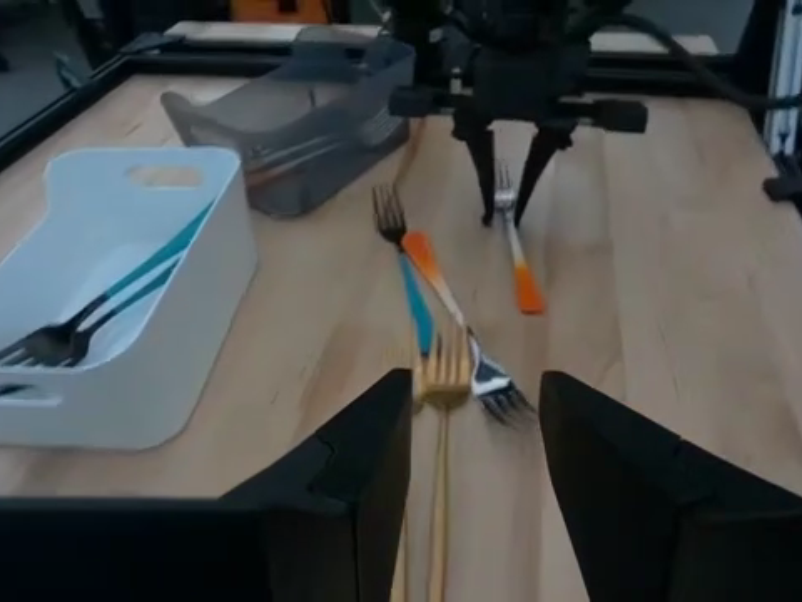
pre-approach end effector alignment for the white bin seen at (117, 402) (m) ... left 0.166, down 0.079
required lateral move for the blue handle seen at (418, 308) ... left
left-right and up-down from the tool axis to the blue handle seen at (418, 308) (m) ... left 0.022, down 0.073
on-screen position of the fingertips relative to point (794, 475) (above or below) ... above
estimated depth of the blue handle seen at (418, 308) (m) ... 0.371
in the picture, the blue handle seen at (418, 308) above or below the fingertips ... above
